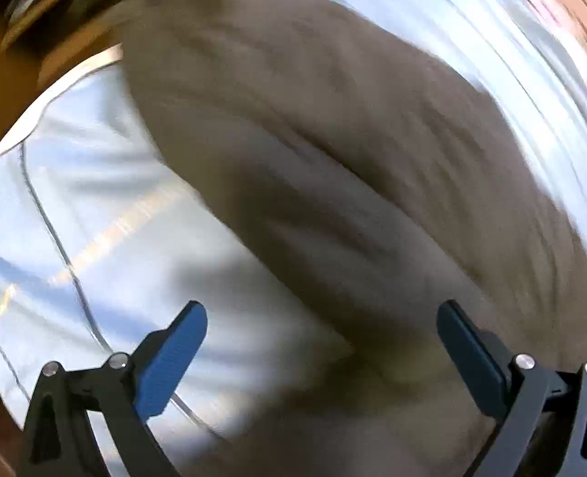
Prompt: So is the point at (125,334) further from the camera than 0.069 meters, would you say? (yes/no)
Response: Yes

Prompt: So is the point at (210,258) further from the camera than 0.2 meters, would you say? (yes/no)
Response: No

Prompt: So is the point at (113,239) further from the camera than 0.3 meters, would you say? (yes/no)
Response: No

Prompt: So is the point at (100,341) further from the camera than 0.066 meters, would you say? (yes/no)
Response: Yes

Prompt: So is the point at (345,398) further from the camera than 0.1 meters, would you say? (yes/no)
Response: Yes

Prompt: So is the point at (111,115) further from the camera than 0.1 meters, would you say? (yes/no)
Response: Yes

